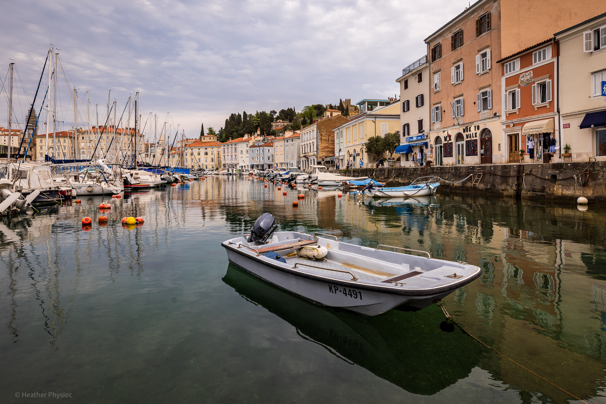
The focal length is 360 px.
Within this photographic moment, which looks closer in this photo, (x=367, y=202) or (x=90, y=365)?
(x=90, y=365)

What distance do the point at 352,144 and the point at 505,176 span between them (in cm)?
3502

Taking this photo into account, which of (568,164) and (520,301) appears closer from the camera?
(520,301)

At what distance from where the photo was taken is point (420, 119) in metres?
39.8

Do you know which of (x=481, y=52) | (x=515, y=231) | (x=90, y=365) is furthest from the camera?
(x=481, y=52)

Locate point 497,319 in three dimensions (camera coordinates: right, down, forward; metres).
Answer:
(3.29, 1.99, 6.09)

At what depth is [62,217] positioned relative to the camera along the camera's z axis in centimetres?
2027

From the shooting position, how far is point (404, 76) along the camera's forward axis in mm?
42969

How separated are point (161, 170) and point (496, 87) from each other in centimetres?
5077

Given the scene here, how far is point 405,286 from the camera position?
5.30 meters

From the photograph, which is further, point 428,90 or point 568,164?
point 428,90

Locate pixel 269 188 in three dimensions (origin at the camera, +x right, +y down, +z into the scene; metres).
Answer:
(-4.18, -1.67, 45.19)

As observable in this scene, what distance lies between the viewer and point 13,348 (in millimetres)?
5539

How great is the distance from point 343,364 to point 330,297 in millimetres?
1456

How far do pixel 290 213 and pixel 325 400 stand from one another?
16.8 meters

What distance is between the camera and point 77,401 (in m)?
4.34

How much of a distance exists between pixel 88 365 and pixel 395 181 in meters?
37.1

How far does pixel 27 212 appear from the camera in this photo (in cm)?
2252

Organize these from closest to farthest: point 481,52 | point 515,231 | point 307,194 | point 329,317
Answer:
point 329,317 < point 515,231 < point 481,52 < point 307,194

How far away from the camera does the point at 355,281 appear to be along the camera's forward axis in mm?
5762

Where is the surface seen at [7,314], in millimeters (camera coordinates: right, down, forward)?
(-5614, 2133, 6852)

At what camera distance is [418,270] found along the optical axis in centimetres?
619

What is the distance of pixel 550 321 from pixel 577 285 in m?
2.45
